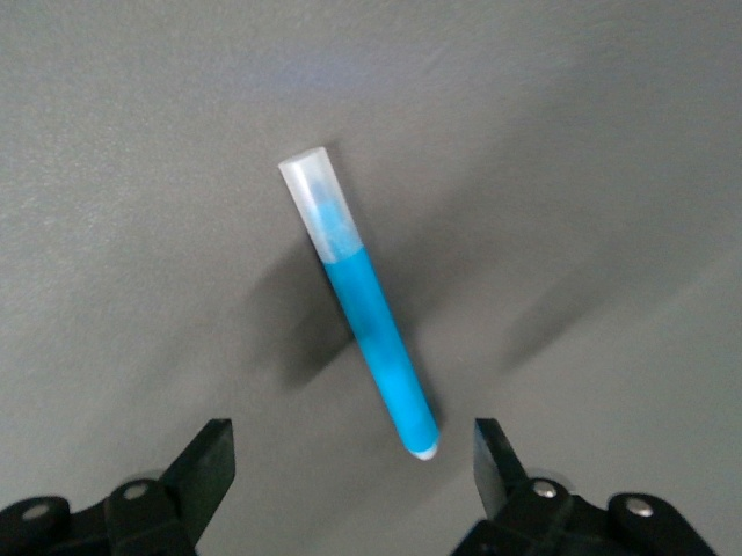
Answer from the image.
**How far should the jaws open to grab the marker at column 368, row 314?**
1.6cm

**How much distance separates the camera from the marker at column 368, row 314?
[A] 22.8cm [B] 33.2cm [C] 15.7cm**
C

